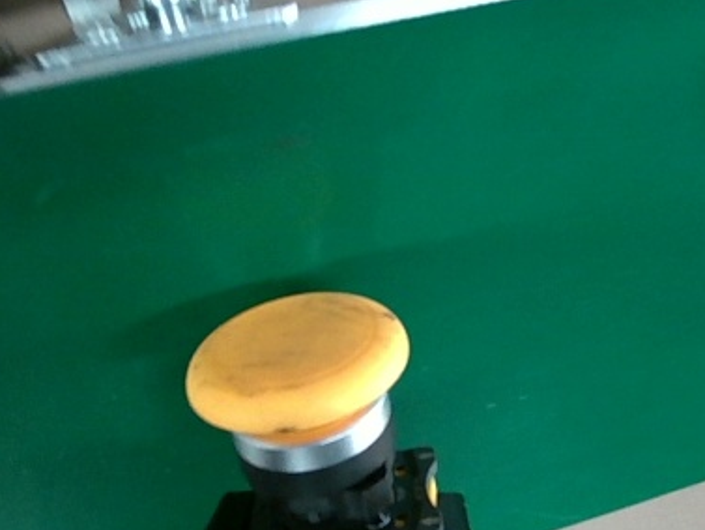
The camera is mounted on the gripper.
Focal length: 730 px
The physical width of the yellow button seen at (298, 364) comes out to 4.0 centimeters.
The range from the camera to the yellow button seen at (298, 364) is 12.8 centimeters.
